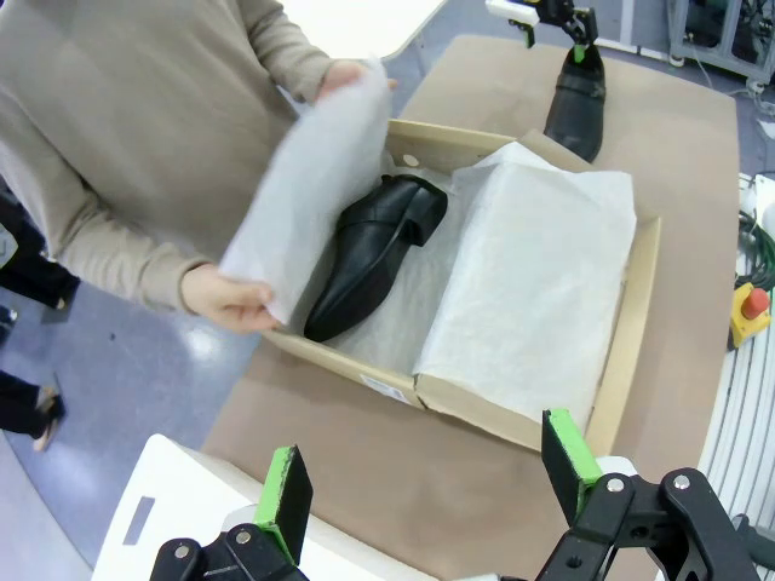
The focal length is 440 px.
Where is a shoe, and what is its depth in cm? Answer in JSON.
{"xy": [405, 208], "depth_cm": 53.3}
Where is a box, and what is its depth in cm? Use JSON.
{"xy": [442, 150], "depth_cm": 58.4}
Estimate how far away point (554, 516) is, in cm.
42.4
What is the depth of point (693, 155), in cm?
56.3
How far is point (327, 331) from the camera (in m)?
0.54
